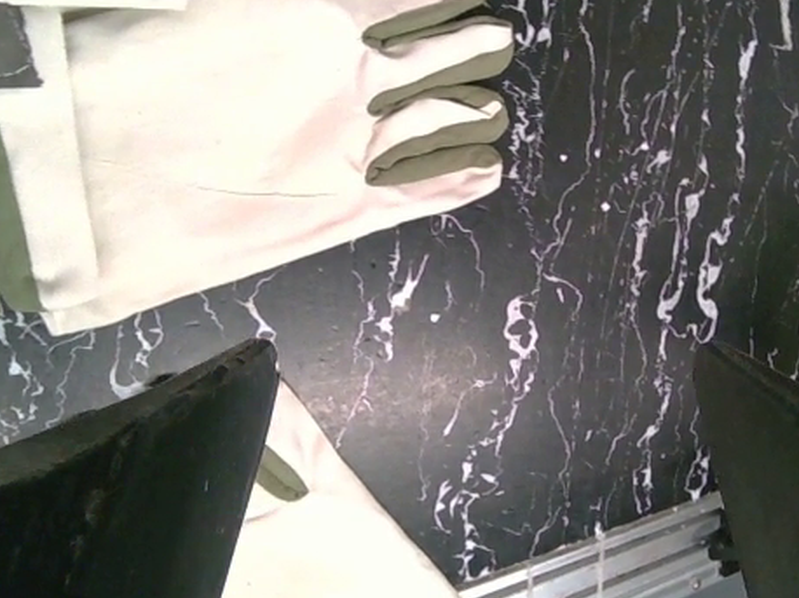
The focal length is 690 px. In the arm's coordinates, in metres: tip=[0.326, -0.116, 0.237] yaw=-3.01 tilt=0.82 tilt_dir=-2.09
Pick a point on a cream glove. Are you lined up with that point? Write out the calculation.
Cream glove: at (239, 142)
Spot straight below the gripper: (247, 216)
Error right in the picture ≈ 0.000 m
Error up in the picture ≈ 0.035 m
Picture right, in the arm's axes = (cos(yaw), sin(yaw)) = (cos(-3.01), sin(-3.01)) = (-0.991, -0.131)
Picture up, in the arm's axes = (-sin(yaw), cos(yaw)) = (0.131, -0.991)
Move = error right · picture right + error up · picture up = 0.000 · (-0.991, -0.131) + 0.035 · (0.131, -0.991) = (0.005, -0.035) m
Goal = tip + move = (0.326, -0.116) + (0.005, -0.035) = (0.331, -0.151) m
Length of the move = √(0.005² + (-0.035)²) = 0.035 m
Lined up (within 0.02 m)? 0.035 ≥ 0.02, so no
